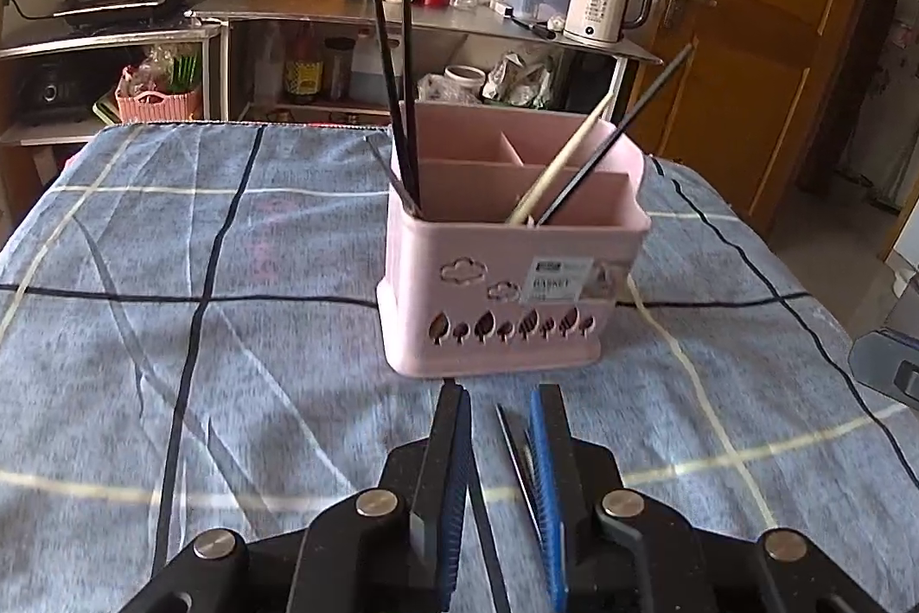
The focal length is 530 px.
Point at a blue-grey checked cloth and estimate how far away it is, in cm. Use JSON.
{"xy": [163, 366], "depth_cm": 27.1}
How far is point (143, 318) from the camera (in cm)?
29.5
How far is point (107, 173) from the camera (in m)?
0.42
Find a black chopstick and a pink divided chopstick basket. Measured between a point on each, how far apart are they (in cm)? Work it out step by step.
Black chopstick: at (413, 151), depth ≈ 26.9 cm
Pink divided chopstick basket: at (475, 296), depth ≈ 30.0 cm
Gap across the image ≈ 8.2 cm
Depth gap = 30.0 - 26.9 = 3.1 cm
Straight-line distance = √(gap across the image² + depth gap²) = √(8.2² + 3.1²) = 8.8 cm
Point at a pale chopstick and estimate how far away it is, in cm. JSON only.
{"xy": [562, 159], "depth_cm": 29.4}
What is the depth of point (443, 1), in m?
1.42
